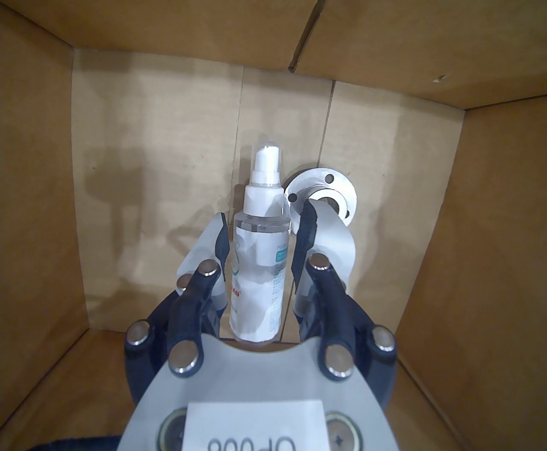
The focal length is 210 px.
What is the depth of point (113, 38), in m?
0.110
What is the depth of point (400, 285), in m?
0.179
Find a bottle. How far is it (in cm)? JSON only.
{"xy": [261, 227], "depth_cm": 11.0}
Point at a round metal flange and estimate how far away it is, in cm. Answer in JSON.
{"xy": [327, 185], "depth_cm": 14.6}
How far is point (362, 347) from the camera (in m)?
0.066
